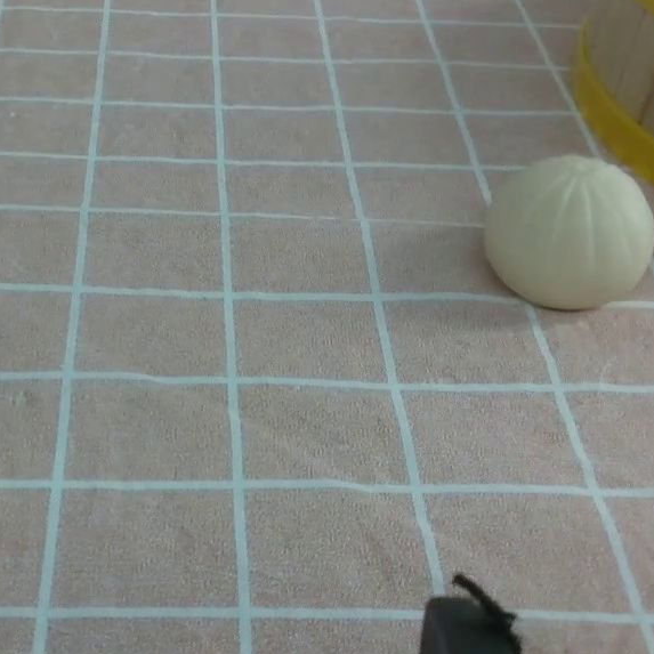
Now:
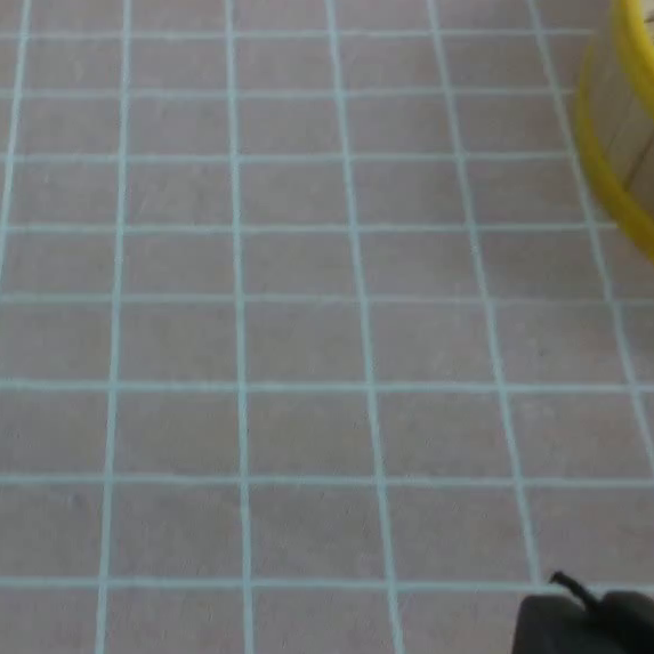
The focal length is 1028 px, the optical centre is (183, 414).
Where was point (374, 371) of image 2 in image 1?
[379, 283]
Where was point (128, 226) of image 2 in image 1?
[100, 156]
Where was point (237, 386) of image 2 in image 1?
[222, 294]
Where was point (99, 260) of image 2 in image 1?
[66, 182]
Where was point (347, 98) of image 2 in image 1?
[337, 65]
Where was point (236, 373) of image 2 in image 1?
[221, 282]
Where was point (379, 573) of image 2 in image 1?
[400, 476]
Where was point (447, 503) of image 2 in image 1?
[476, 408]
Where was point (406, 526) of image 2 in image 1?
[429, 429]
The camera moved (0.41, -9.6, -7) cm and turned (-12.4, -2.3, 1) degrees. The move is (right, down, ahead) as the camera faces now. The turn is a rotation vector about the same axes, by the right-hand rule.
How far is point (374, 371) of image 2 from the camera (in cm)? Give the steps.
Same point in image 1: (379, 283)
Lens distortion: small
Corrected for the turn = (379, 283) rotated by (12.4, 2.3, -1) degrees = (430, 40)
Parallax in y = 40 - 371 = -331 px
Pixels from centre = 40 - 414 = -374 px
Depth = (focal length × move down - pixels from centre × move ahead) / parallax = (1028 × (-9.6) - (-374) × (-7)) / (-331) = (-9868.8 - 2618) / (-331) = -12486.8 / (-331) = 37.7 cm
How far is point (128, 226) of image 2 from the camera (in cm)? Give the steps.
Same point in image 1: (100, 156)
Lens distortion: small
Corrected for the turn = (100, 156) rotated by (12.4, 2.3, -1) degrees = (130, -96)
Parallax in y = -96 - 226 = -322 px
Pixels from centre = -96 - 414 = -510 px
Depth = (focal length × move down - pixels from centre × move ahead) / parallax = (1028 × (-9.6) - (-510) × (-7)) / (-322) = (-9868.8 - 3570) / (-322) = -13438.8 / (-322) = 41.7 cm
